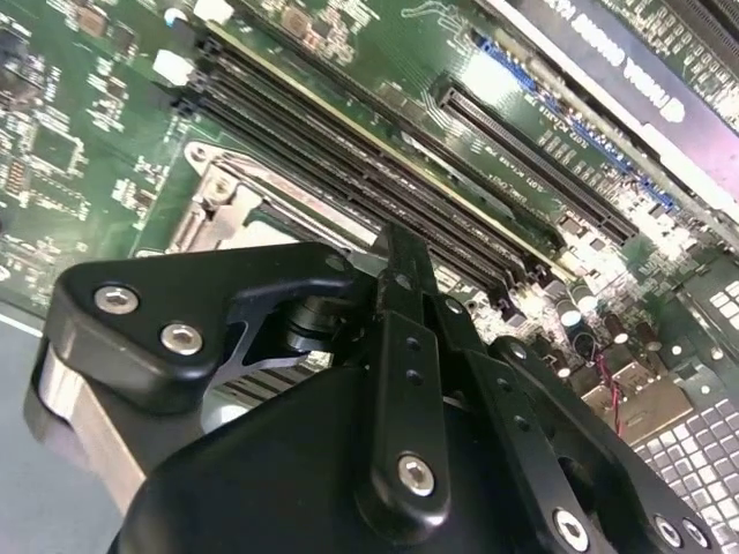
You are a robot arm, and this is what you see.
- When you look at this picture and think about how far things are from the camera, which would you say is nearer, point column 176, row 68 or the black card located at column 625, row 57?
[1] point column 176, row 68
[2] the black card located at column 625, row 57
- 2
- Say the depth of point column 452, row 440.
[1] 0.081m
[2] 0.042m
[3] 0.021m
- 1
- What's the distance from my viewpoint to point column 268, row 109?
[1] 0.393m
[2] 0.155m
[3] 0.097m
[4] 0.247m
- 2
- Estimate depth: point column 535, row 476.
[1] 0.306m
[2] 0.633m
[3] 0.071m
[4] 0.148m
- 3
